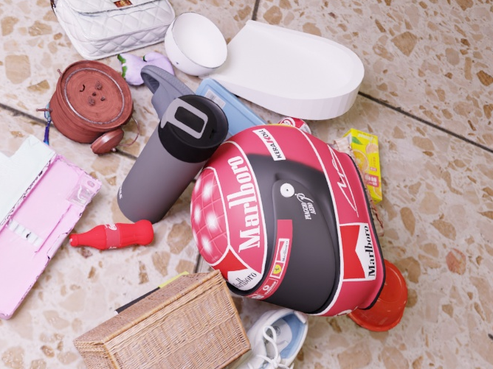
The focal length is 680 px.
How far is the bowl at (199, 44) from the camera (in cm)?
118.1
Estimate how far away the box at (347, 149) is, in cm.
113.4
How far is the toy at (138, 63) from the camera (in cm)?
115.1
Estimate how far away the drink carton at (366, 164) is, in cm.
120.4
